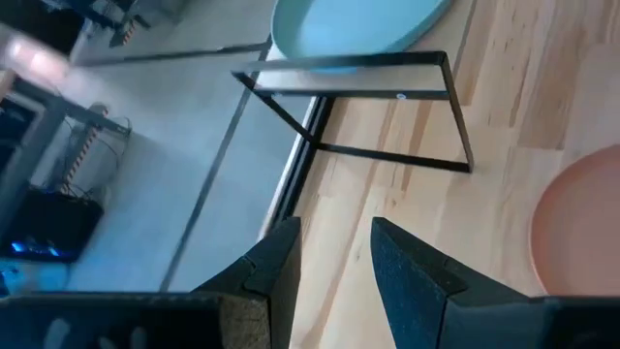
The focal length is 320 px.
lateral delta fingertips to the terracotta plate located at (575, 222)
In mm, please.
Right: 220mm
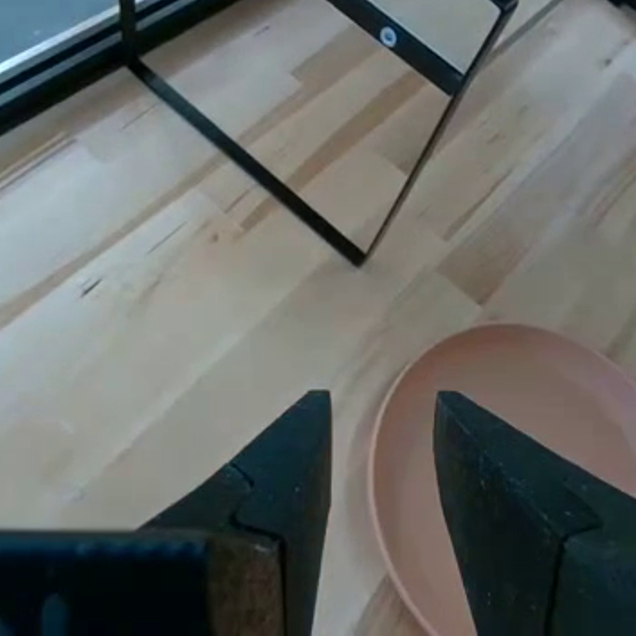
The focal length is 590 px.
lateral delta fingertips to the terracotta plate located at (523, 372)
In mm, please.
Right: 101mm
